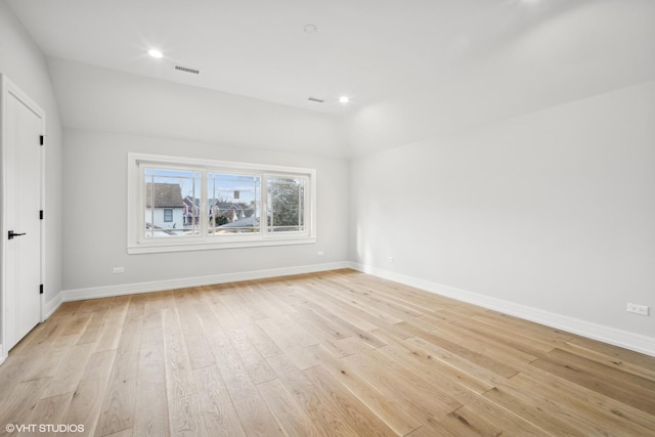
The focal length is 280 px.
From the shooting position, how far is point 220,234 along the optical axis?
518 cm

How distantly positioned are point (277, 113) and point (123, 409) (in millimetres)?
4180

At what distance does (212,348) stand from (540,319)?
11.9 feet

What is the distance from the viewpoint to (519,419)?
1.74 meters

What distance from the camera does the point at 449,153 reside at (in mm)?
4340

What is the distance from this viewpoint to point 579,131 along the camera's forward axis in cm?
304

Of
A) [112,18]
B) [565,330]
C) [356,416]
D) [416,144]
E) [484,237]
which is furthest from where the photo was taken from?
[416,144]

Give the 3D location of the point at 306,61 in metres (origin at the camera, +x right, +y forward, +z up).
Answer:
(-0.24, 3.23, 1.80)

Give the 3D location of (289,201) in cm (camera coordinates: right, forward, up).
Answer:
(-81, 590, 37)

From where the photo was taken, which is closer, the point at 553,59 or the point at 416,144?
the point at 553,59

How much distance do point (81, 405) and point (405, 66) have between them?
4165 millimetres

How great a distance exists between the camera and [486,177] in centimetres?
388

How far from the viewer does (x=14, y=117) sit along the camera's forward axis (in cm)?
260

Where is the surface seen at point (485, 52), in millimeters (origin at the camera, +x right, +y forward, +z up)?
(1653, 2938, 1733)

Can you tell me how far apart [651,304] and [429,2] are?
11.0 feet

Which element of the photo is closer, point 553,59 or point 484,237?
point 553,59

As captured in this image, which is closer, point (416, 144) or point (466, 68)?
point (466, 68)

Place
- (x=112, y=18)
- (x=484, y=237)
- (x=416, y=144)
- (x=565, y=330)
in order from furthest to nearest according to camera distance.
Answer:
1. (x=416, y=144)
2. (x=484, y=237)
3. (x=565, y=330)
4. (x=112, y=18)

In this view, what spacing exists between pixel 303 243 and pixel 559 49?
15.4 feet

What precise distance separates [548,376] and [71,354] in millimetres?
4039

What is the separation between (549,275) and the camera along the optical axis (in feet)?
10.7

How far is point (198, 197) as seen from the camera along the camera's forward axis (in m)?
4.98

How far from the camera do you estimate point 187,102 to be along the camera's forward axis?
4.14 metres
